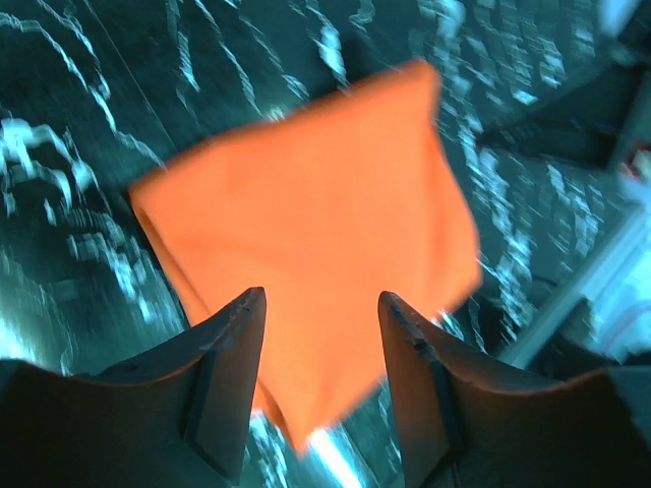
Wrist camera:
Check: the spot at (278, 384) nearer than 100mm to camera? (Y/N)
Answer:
N
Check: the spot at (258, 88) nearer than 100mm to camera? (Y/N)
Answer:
N
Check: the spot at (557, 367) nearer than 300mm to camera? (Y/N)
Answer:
N
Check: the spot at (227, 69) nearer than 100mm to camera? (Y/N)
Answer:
N
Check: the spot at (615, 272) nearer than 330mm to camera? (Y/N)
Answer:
N
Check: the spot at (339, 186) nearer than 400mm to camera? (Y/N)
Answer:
Y
